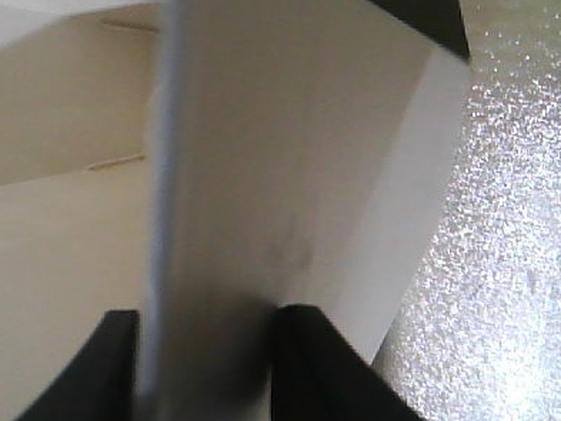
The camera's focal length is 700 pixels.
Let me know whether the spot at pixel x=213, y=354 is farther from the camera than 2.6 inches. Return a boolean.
true

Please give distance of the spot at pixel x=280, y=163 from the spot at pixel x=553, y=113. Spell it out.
twenty inches

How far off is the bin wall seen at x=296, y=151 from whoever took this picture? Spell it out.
five inches

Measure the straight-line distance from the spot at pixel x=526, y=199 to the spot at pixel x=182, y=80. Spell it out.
twenty-one inches

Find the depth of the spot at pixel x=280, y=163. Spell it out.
four inches

